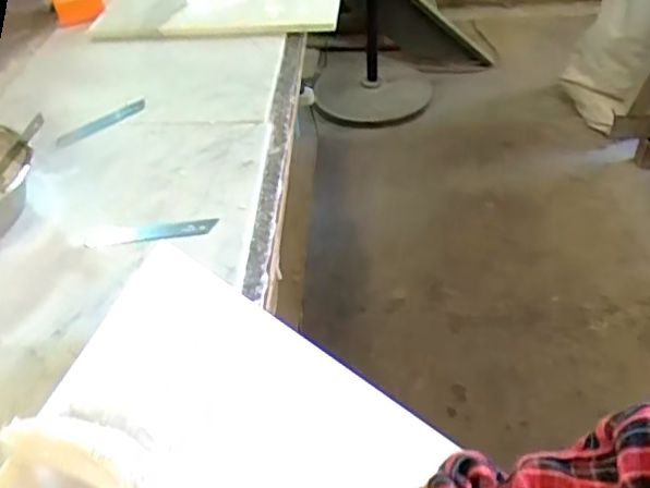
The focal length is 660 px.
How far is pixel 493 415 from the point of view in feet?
4.404

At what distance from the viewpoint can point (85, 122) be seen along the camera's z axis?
70.2 centimetres

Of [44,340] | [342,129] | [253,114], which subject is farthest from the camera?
[342,129]

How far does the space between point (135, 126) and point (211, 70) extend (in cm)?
14.6

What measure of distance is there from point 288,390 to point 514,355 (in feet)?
3.603

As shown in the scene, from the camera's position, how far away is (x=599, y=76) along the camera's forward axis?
6.989 feet

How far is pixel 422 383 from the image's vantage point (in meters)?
1.355

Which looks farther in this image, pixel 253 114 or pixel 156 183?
pixel 253 114

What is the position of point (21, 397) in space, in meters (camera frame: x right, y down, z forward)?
(-0.198, 0.100, 0.432)

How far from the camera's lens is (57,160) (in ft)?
2.115

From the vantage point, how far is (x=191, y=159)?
24.63 inches

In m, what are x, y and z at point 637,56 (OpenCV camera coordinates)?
(0.869, -0.523, 1.845)

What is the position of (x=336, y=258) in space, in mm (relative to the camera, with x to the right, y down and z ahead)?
(30, 38, 1711)

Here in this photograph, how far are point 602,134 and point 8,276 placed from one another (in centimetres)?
190.4

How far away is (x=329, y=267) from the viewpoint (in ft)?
5.553

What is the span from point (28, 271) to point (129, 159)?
0.175m

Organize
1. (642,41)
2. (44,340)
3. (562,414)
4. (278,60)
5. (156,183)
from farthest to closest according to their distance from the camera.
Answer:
(642,41), (562,414), (278,60), (156,183), (44,340)

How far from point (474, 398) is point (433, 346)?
15.1cm

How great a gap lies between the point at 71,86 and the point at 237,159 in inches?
11.41

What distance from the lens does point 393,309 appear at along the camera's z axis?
5.221ft

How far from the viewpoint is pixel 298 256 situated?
1.387m

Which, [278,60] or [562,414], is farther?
[562,414]

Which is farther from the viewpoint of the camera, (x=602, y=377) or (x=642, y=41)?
(x=642, y=41)
